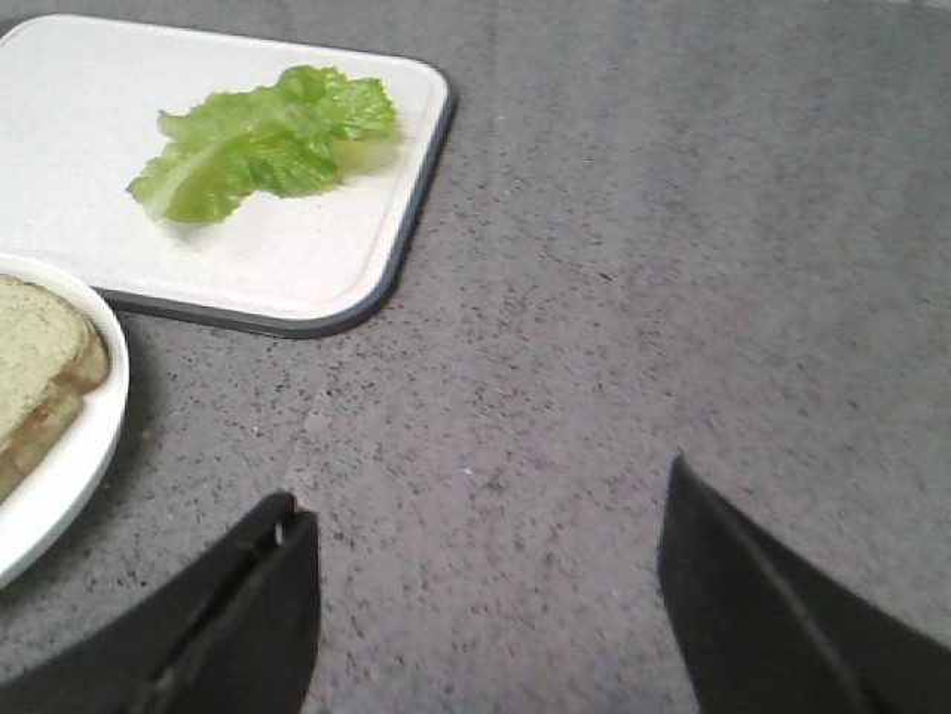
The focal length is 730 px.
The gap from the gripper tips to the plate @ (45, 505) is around 0.23m.
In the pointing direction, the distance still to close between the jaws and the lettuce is 0.31m.
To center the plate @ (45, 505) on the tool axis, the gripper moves 0.16m left and 0.08m down.
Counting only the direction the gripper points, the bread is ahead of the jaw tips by 0.18m.
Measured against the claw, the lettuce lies left.
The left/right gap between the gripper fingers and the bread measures 0.17m left.
